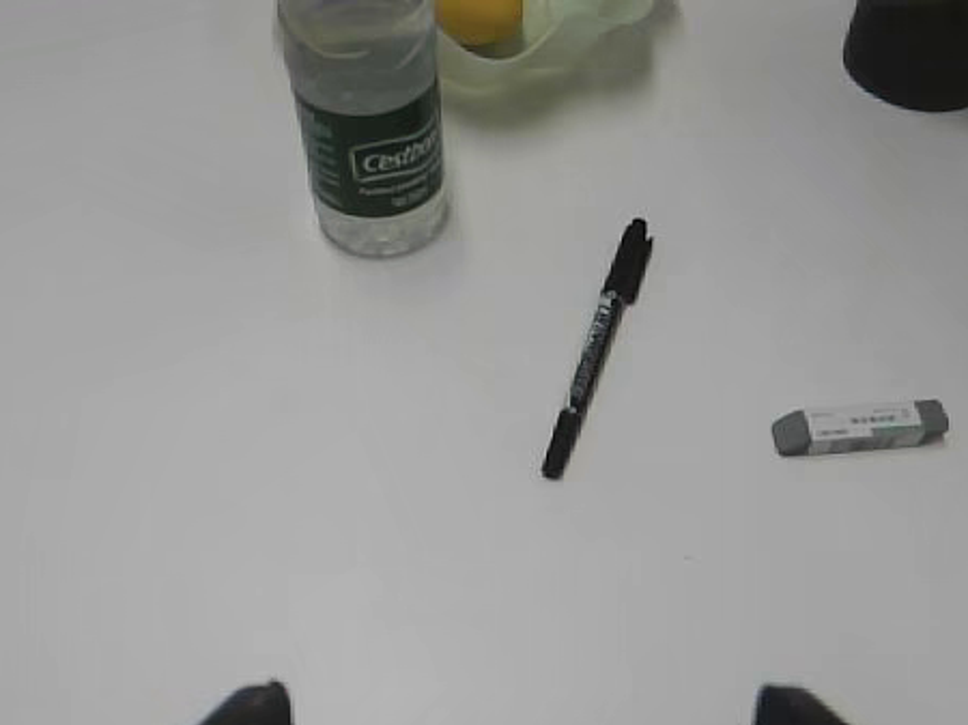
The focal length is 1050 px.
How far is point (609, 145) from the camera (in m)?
0.51
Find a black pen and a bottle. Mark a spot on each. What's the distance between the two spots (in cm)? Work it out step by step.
Black pen: at (635, 248), depth ≈ 46.2 cm
Bottle: at (358, 54), depth ≈ 38.8 cm
Gap in the image plane ≈ 12.4 cm
Depth gap = 46.2 - 38.8 = 7.4 cm
Total distance = √(gap in the image plane² + depth gap²) = √(12.4² + 7.4²) = 14.4 cm
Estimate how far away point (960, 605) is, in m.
0.38
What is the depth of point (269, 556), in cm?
38.5
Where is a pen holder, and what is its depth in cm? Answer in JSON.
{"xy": [928, 54], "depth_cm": 50.7}
